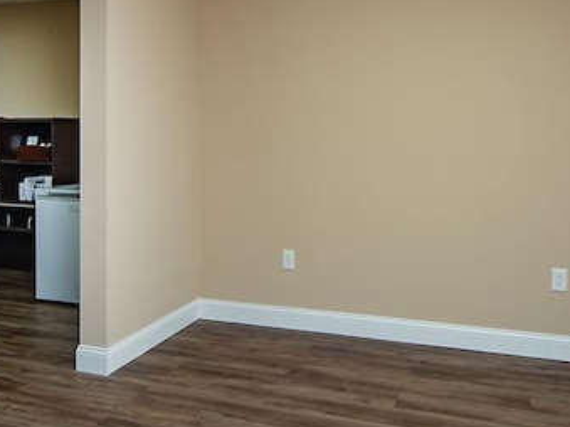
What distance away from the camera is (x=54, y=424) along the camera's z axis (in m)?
2.88

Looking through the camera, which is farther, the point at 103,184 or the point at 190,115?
the point at 190,115

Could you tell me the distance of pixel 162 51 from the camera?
381 cm

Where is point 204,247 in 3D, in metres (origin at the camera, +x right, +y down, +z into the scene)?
(-0.54, 0.22, 4.40)

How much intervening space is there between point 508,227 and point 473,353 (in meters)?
0.74

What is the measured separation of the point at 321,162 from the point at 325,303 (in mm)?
882

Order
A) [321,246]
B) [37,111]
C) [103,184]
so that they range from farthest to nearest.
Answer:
[37,111]
[321,246]
[103,184]

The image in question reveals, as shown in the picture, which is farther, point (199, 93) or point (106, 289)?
point (199, 93)

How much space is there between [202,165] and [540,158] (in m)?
2.08

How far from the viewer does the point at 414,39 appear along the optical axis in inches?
148

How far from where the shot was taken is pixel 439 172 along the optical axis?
3799mm

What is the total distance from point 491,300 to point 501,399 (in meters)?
0.75

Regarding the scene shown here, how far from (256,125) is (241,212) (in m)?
0.58

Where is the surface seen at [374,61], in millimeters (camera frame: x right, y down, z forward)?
(531, -909, 3871)

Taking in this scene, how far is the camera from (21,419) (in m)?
2.92

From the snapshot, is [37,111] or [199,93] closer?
[199,93]

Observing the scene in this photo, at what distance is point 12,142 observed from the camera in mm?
5829

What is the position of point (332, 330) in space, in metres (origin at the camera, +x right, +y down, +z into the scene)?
(0.29, 0.72, 4.13)

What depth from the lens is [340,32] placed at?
3926 mm

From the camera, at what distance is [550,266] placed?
3663 millimetres

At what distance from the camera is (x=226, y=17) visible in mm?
4180

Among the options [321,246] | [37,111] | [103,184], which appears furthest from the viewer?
[37,111]

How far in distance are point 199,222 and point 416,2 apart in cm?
195
